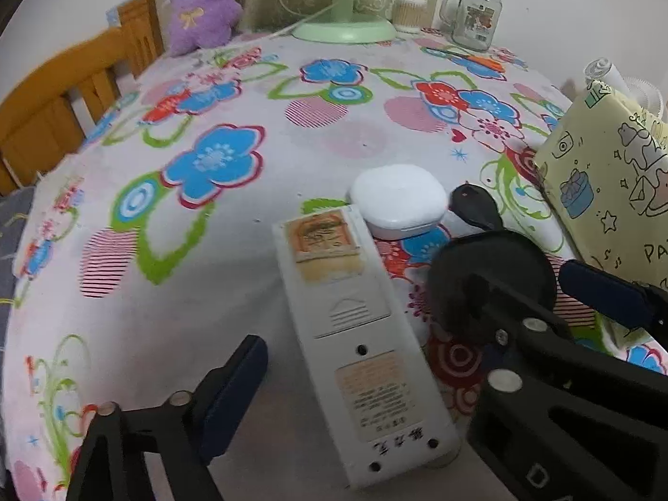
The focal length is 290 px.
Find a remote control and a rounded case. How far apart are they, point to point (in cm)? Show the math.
Remote control: at (356, 330), depth ≈ 10.9 cm
Rounded case: at (398, 200), depth ≈ 15.0 cm
Gap in the image plane ≈ 6.1 cm
Depth gap = 15.0 - 10.9 = 4.1 cm
Distance = √(gap in the image plane² + depth gap²) = √(6.1² + 4.1²) = 7.3 cm
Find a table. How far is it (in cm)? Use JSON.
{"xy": [218, 258], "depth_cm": 14.0}
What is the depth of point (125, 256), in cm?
13.2
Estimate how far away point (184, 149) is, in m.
0.186
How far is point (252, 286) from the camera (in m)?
0.135
